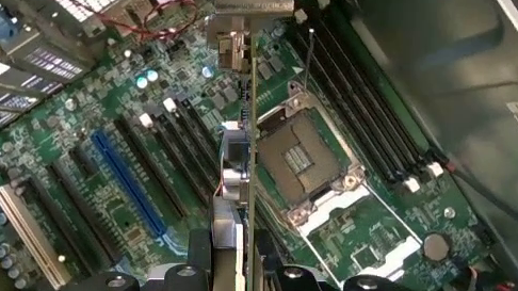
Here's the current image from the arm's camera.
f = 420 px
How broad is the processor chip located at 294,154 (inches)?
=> 1.8
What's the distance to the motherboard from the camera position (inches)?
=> 12.5
